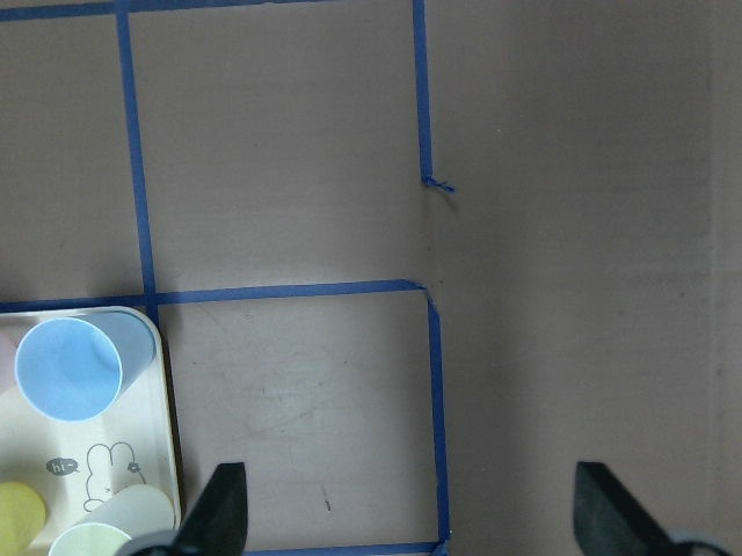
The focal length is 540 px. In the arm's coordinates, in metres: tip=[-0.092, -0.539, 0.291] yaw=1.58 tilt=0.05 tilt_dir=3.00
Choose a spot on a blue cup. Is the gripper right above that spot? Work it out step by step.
Blue cup: at (75, 361)
Going straight down, the gripper lands at: (388, 325)
Offset right in the picture: about -0.255 m
Offset up in the picture: about -0.021 m
Picture right, in the arm's axes = (cos(yaw), sin(yaw)) = (cos(1.58), sin(1.58)) = (-0.009, 1.000)
Picture up, in the arm's axes = (-sin(yaw), cos(yaw)) = (-1.000, -0.009)
Move = offset right * picture right + offset up * picture up = -0.255 * (-0.009, 1.000) + (-0.021) * (-1.000, -0.009) = (0.023, -0.255) m
New position = tip + move = (-0.092, -0.539) + (0.023, -0.255) = (-0.069, -0.794) m
Length of the move = sqrt(0.023^2 + (-0.255)^2) = 0.256 m
Lined up (within 0.02 m)? 0.256 >= 0.02, so no
